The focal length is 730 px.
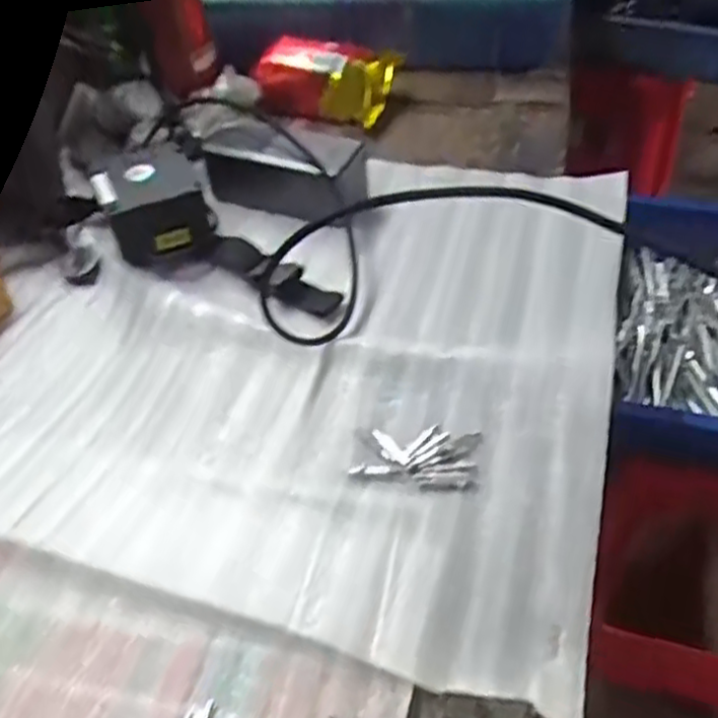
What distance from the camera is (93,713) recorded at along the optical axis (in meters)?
0.340

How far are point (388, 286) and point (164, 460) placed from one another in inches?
9.80

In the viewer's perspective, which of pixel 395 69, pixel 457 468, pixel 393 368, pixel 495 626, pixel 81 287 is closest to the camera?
pixel 495 626

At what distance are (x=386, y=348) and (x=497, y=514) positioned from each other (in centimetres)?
13.6

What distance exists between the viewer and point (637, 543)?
911 mm

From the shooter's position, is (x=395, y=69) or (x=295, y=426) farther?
(x=395, y=69)

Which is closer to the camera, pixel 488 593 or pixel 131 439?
pixel 488 593

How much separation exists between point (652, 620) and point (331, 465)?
0.720 m

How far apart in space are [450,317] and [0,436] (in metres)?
0.336

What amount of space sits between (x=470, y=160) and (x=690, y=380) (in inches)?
10.54

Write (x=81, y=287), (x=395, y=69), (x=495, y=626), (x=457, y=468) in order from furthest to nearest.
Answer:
(x=395, y=69) > (x=81, y=287) > (x=457, y=468) > (x=495, y=626)

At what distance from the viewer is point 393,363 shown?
1.542ft

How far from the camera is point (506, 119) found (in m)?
0.665

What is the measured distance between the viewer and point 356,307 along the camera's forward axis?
0.516 metres

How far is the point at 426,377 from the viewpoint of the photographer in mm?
460

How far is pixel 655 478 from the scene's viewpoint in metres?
0.592

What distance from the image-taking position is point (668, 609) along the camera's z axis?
3.093 feet

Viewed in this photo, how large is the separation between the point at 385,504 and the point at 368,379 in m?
0.090

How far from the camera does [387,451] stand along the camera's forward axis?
0.432 metres

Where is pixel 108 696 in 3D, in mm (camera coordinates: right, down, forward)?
(-119, 160, 345)

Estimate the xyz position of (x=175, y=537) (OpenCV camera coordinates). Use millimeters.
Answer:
(-99, 97, 392)

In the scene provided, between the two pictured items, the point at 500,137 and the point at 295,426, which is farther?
the point at 500,137

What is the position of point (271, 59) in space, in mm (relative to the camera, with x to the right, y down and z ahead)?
(-83, -282, 684)
